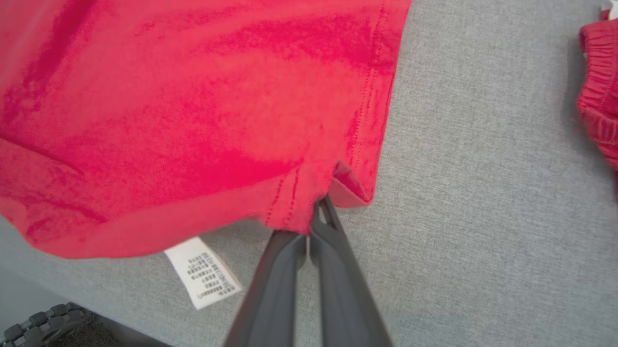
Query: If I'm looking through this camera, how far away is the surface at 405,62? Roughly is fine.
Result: 19 cm.
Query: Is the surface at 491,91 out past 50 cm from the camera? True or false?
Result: False.
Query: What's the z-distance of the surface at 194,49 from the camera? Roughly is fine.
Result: 19 cm.
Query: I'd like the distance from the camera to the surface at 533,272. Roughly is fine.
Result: 17 cm.
